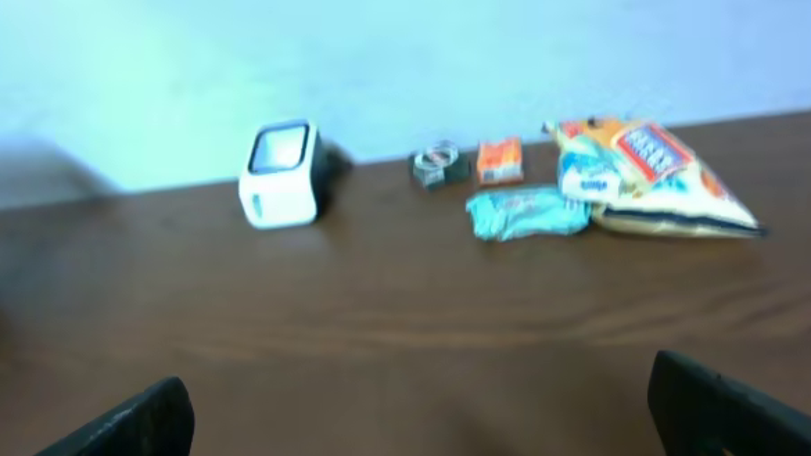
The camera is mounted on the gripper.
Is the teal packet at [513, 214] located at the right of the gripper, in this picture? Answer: yes
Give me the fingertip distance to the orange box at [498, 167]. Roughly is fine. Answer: approximately 0.43m
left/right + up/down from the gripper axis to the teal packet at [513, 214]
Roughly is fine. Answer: 0.10m right; 0.08m down
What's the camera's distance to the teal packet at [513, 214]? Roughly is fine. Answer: approximately 0.42m
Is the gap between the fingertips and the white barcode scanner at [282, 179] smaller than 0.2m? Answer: no
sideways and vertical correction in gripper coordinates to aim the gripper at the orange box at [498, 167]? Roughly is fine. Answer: 0.10m right; 0.06m down
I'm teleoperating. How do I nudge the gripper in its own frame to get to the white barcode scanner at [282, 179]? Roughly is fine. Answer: 0.14m left; 0.07m down; 0.41m forward
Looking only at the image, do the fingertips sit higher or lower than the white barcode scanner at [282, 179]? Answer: lower
